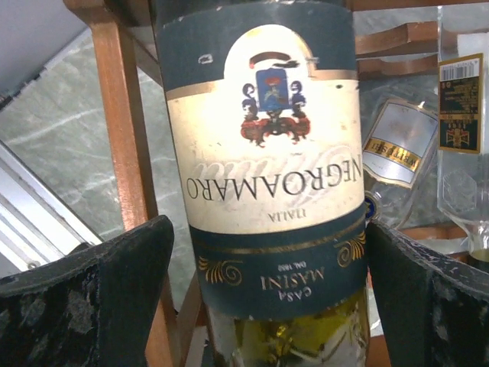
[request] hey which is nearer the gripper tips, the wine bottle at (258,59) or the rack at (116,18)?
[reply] the wine bottle
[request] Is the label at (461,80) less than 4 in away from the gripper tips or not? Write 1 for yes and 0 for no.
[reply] 0
